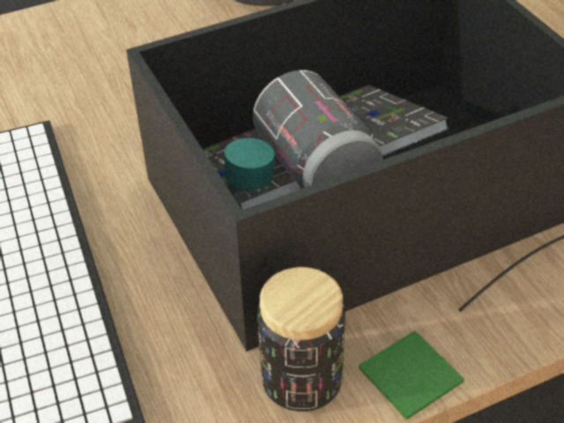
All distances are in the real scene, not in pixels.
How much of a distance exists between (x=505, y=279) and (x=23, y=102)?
601 millimetres

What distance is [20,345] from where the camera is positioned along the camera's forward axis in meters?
0.831

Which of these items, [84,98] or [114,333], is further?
[84,98]

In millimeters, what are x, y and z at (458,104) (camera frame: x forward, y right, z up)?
(1080, 207, 126)

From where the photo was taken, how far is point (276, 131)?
83.1 cm

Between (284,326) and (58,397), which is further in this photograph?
(58,397)

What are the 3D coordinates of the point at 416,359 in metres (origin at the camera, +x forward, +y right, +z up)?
(0.822, 0.120, -0.132)

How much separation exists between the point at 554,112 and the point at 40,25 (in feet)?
2.334

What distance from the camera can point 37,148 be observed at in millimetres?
1018

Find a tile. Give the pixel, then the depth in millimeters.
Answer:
[411,374], 810 millimeters

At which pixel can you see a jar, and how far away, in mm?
(301, 338), 718 mm

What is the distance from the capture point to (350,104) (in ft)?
3.156

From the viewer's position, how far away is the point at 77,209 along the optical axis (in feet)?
3.134

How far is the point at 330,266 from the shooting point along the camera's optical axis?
2.664ft

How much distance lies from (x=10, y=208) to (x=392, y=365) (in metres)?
0.429

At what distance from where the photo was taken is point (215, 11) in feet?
4.051

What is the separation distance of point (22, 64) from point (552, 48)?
2.127 ft

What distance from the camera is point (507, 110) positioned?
99.4 cm

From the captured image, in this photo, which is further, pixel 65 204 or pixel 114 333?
pixel 65 204
